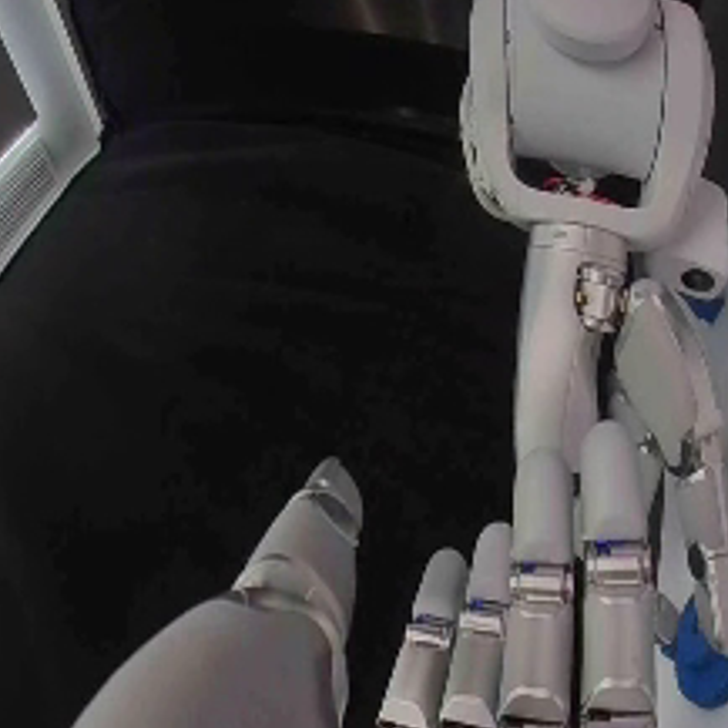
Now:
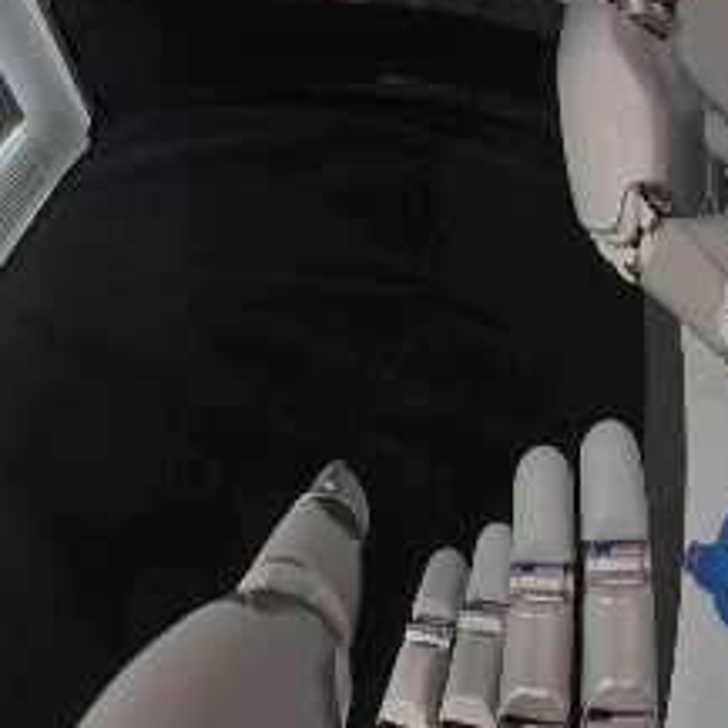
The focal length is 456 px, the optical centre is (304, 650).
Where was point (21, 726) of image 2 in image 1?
[8, 726]
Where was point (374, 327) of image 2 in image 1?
[369, 352]
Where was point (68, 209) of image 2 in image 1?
[74, 210]
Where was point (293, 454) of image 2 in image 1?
[285, 471]
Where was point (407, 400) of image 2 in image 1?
[399, 427]
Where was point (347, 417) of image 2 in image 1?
[339, 441]
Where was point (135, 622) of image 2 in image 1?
[124, 630]
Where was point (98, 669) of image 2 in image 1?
[86, 674]
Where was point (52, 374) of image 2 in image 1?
[50, 376]
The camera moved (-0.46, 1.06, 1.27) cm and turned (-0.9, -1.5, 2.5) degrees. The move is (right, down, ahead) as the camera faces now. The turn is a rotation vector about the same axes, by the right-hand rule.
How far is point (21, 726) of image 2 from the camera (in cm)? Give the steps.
In image 1: (8, 726)
Lens distortion: too large to triangulate
Depth by eye ~ 62.0 cm
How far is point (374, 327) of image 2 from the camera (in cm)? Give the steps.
In image 1: (369, 352)
Lens distortion: too large to triangulate
Depth by eye ~ 64.4 cm
